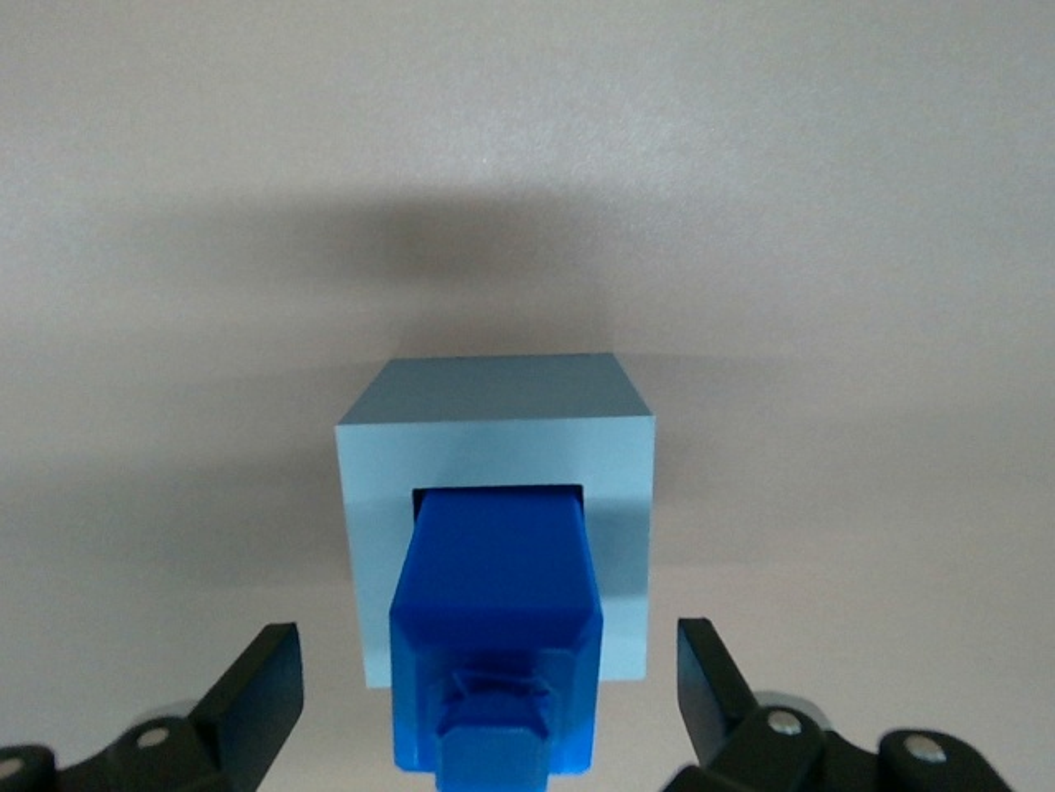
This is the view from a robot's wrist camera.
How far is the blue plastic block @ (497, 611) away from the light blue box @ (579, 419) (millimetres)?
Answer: 62 millimetres
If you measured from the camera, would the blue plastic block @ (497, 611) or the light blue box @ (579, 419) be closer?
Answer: the blue plastic block
